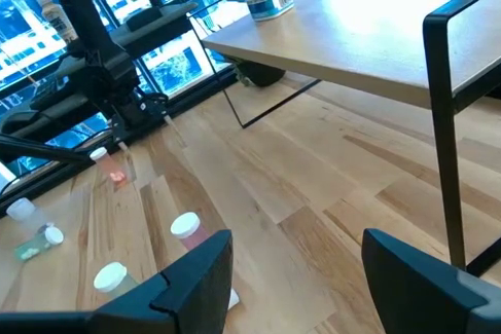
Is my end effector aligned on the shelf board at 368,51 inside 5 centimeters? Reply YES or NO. NO
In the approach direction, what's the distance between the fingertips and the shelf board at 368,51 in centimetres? about 13.1 centimeters
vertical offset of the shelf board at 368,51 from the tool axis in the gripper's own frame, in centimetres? up 6.1 centimeters
